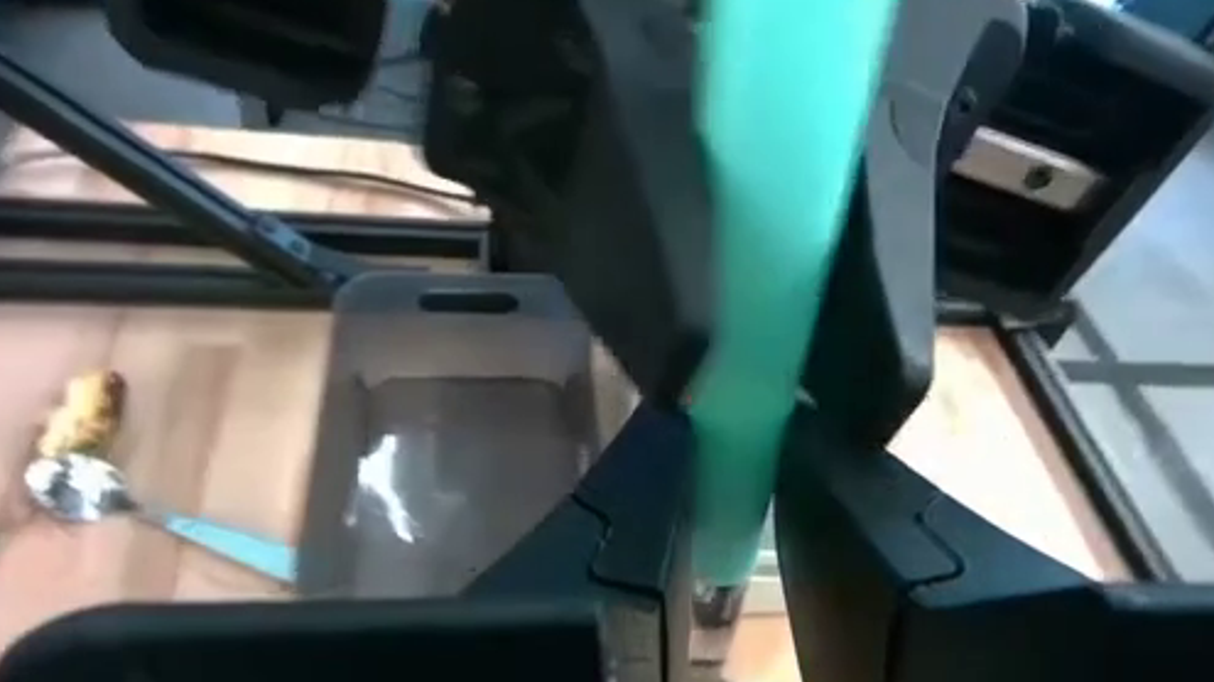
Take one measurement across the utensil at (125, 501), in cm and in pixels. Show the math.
Actual size ~ 13.3 cm
Opposite edges: (24, 473), (291, 548)
Apparent size = sqrt((291 - 24)**2 + (548 - 473)**2) = 277 px
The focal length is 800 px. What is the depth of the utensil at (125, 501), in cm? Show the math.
Depth = focal length * actual size / apparent size = 800 * 13.3 / 277 = 38.4 cm
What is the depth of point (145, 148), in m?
0.418
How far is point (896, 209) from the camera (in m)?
0.090
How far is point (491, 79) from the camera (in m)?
0.120
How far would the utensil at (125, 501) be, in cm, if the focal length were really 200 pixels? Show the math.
Depth = focal length * actual size / apparent size = 200 * 13.3 / 277 = 9.6 cm
